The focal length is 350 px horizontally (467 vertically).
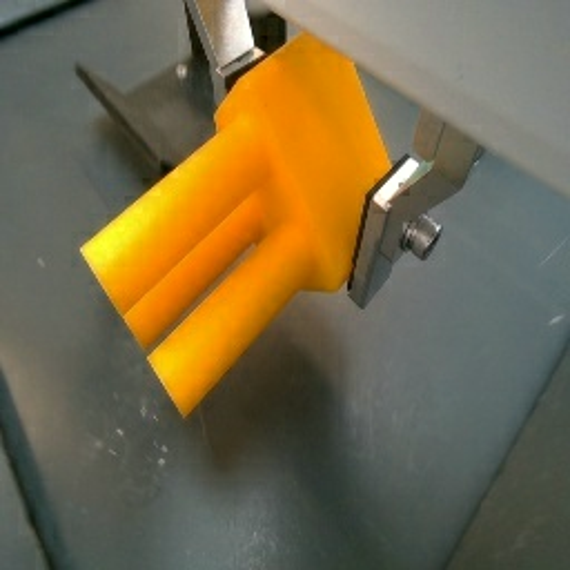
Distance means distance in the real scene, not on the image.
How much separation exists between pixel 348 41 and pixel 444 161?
0.129 feet

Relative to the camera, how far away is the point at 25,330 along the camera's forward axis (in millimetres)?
197

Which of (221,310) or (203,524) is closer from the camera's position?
(221,310)

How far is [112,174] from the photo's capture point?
256 mm

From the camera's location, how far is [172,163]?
211 millimetres

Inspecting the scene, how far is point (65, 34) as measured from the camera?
35.5 cm

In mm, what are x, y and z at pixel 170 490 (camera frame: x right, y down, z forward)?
(-49, 70, 158)

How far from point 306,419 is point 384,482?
41mm

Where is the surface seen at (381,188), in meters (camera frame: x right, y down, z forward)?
(0.031, -0.022, 0.103)

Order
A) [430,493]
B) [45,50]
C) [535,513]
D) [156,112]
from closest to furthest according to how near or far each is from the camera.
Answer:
[535,513]
[430,493]
[156,112]
[45,50]

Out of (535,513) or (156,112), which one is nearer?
(535,513)

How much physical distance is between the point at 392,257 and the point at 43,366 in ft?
0.605

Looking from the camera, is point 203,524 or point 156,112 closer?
point 203,524

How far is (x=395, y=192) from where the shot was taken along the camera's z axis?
0.101 meters

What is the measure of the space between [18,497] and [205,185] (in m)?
0.133

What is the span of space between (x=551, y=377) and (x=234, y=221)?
17.3 cm

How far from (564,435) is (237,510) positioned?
0.142 meters

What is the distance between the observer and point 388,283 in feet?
0.679

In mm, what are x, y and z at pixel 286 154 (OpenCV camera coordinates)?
(3, -32, 112)

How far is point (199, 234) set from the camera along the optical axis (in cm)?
10.7

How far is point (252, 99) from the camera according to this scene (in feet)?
0.356

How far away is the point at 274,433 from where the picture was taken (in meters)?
0.169

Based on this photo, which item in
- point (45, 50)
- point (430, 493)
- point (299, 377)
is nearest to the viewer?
point (430, 493)
